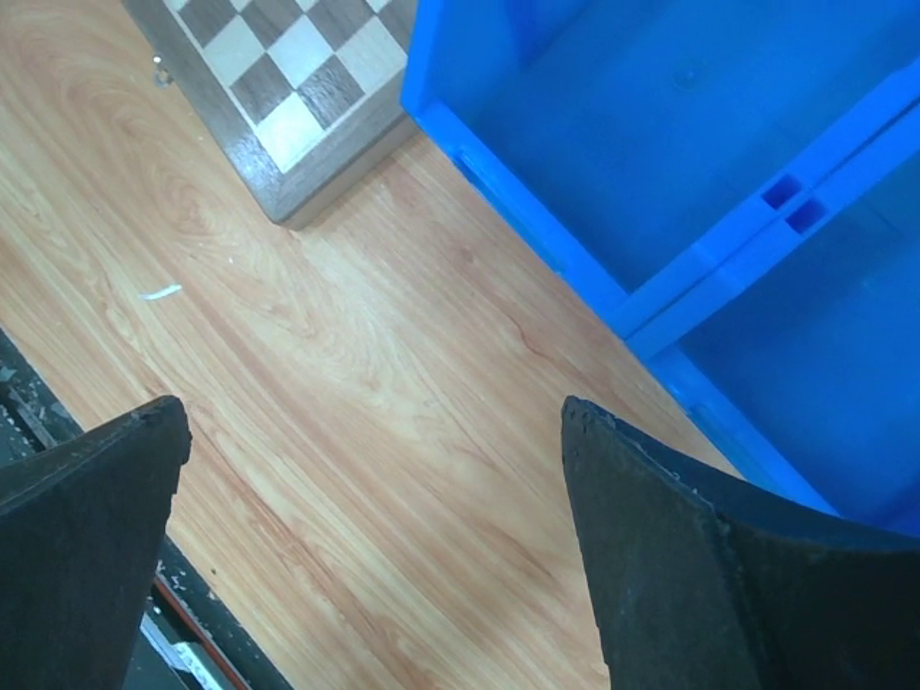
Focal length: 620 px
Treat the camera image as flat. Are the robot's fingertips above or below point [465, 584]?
The robot's fingertips appear above point [465, 584] in the camera image.
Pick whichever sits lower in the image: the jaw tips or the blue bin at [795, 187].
The jaw tips are lower in the image.
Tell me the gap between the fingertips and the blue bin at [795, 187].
It measures 6.2 inches.
